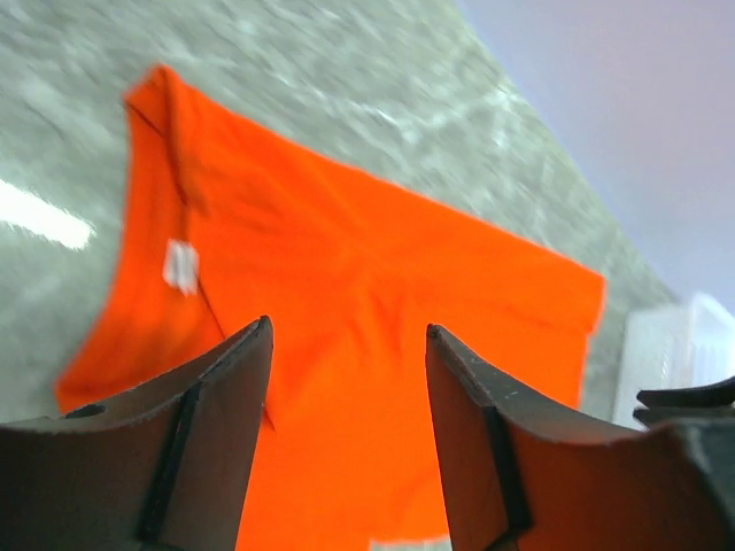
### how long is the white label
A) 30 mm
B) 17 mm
A

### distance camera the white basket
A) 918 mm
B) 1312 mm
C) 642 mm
C

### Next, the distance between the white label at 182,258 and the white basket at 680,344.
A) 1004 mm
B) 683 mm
B

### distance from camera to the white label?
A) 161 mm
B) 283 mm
B

